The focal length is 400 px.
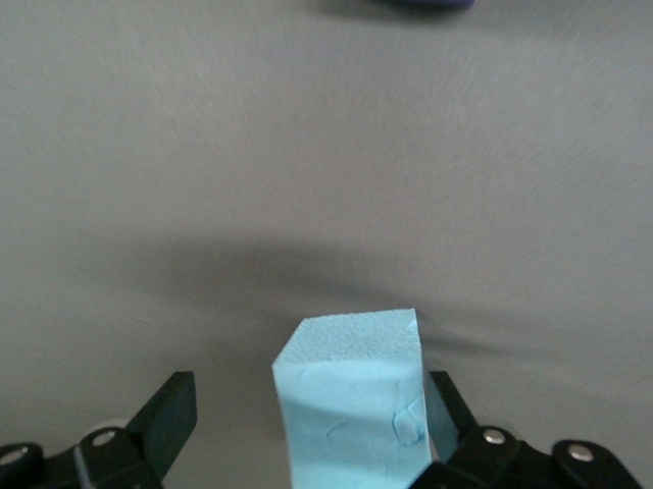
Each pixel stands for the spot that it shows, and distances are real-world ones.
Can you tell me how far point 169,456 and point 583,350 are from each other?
189mm

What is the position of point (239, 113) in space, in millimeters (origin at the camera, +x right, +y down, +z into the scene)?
(-46, -68, 200)

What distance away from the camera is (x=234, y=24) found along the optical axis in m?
0.195

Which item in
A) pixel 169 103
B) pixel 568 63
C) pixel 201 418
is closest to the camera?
pixel 568 63

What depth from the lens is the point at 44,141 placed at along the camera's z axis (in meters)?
0.217

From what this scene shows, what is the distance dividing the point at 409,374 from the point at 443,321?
0.068 meters

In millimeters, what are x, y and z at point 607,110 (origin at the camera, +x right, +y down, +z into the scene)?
(126, -62, 177)

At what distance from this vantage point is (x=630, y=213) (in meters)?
0.181

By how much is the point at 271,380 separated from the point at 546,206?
0.545ft

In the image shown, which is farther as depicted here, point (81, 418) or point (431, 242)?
point (81, 418)

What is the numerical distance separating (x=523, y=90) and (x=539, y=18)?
0.031 metres

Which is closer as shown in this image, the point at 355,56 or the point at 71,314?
the point at 355,56

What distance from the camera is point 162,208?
212 millimetres

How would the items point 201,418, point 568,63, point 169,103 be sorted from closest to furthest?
point 568,63 < point 169,103 < point 201,418

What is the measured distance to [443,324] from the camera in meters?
0.200

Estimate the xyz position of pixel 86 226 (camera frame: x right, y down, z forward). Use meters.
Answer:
(-0.136, -0.011, 0.220)

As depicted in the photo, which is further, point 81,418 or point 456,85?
point 81,418

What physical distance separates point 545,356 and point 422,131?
12.6 cm

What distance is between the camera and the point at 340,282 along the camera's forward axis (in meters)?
0.204

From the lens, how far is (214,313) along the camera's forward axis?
21.6 cm

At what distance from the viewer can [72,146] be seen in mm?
215

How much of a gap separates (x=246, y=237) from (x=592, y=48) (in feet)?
0.607

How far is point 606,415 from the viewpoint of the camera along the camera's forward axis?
194 millimetres
